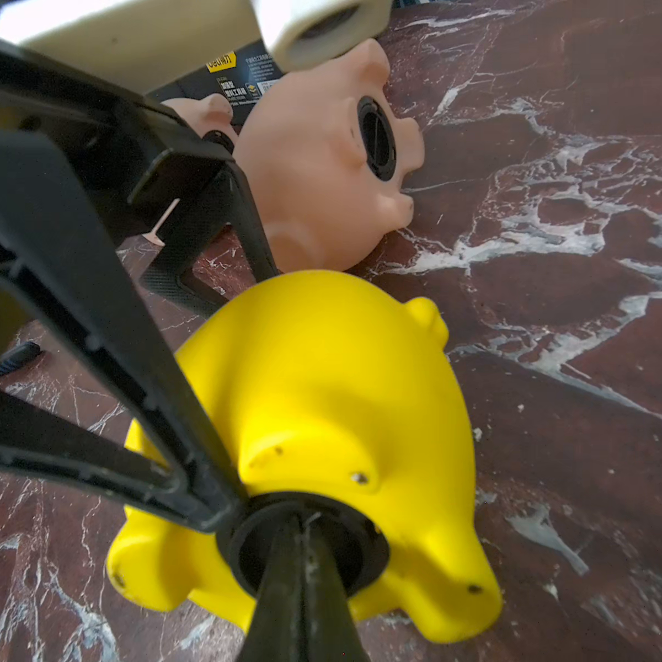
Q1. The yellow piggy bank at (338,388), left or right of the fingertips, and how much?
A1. 0.3 inches to the right, more or less.

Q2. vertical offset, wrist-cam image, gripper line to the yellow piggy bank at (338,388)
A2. The yellow piggy bank at (338,388) is 1.5 inches up.

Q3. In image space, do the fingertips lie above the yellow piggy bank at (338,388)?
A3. No.

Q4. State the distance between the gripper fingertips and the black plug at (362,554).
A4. 0.6 inches away.

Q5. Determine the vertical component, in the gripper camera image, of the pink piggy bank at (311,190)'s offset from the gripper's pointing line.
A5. Estimate: 2.4 inches up.

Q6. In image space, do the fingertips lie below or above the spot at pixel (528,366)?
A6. In the photo, the fingertips are below the spot at pixel (528,366).

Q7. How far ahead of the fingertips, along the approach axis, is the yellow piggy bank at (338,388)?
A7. I'd say 0.4 inches.

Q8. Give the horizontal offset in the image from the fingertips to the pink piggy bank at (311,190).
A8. Close to 0.2 inches to the right.

